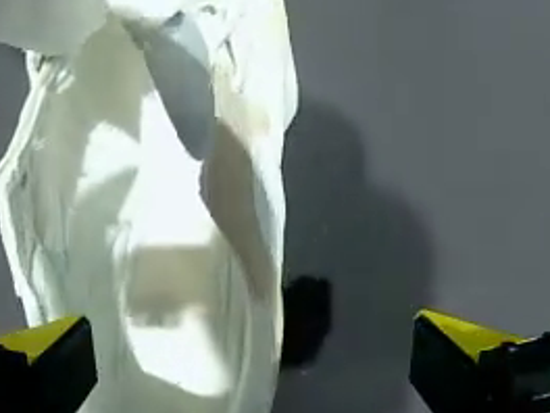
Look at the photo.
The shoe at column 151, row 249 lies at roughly 18.6 cm from the camera.
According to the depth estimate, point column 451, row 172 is 23.4 cm from the camera.
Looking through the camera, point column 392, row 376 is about 22.8 cm away.
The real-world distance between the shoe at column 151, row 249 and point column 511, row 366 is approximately 15.2 cm.
